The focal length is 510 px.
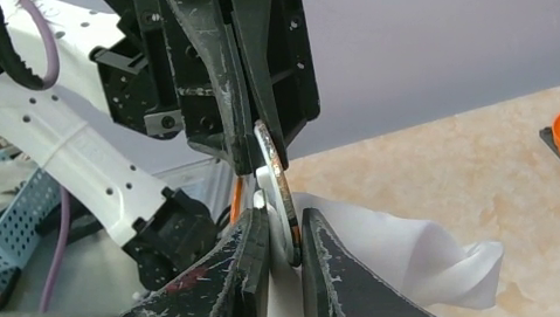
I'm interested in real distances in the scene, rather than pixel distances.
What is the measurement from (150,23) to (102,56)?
0.145 meters

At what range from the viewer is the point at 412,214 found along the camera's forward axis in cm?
60.1

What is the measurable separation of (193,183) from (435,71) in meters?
0.417

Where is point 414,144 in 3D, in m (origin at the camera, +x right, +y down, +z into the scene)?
(0.189, -0.020, 0.704)

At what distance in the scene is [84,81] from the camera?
365 millimetres

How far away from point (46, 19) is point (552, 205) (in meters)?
0.517

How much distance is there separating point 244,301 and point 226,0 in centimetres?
13.3

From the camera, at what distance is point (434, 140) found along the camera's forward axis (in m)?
0.695

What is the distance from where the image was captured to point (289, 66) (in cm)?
21.8

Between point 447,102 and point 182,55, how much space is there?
25.63 inches

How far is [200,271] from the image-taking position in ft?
0.316

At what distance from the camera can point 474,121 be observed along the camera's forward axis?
69.8cm

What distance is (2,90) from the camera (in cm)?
45.9

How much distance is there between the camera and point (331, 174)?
2.360ft

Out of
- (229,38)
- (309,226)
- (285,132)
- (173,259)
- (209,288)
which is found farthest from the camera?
(173,259)

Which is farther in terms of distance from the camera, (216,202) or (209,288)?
(216,202)

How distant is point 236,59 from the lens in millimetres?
174

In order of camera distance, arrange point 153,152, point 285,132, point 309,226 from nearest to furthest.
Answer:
point 309,226, point 285,132, point 153,152

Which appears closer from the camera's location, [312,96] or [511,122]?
[312,96]

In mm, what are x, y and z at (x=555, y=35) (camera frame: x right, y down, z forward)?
(400, -178, 711)

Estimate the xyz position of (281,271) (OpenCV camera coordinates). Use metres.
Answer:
(0.000, 0.031, 0.137)

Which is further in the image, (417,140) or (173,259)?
(417,140)

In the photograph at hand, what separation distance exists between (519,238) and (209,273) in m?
0.500
